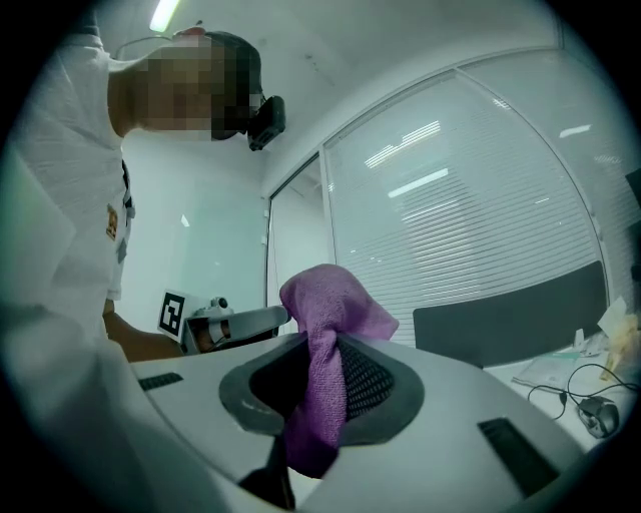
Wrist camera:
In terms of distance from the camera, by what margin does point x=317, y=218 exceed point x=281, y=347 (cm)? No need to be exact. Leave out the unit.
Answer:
131
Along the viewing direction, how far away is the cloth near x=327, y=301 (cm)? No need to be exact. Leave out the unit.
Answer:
11
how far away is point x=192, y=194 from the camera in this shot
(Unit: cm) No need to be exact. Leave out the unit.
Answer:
122
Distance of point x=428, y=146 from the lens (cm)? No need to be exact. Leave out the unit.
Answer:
57
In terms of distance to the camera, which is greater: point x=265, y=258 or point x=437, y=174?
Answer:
point x=265, y=258
